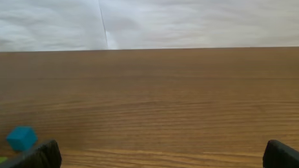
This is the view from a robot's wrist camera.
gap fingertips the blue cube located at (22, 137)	310 mm.
